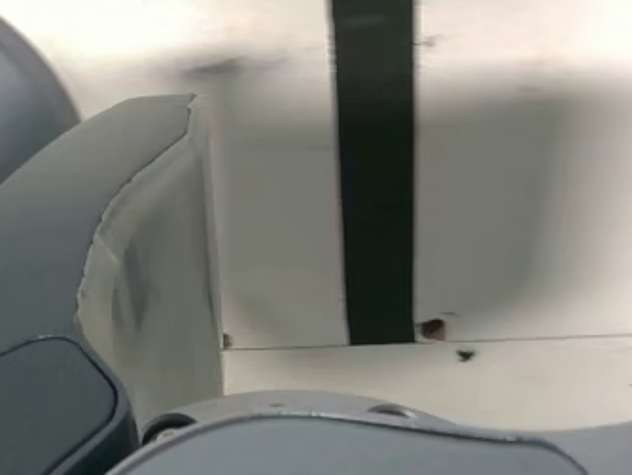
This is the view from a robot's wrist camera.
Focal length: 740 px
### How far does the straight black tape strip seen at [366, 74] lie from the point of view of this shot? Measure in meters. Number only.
0.18

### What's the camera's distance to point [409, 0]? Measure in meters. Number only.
0.17

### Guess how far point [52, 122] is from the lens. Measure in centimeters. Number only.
17

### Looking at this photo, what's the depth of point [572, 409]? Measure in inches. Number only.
10

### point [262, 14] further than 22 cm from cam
No.

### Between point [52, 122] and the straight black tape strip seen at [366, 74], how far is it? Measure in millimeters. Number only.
78

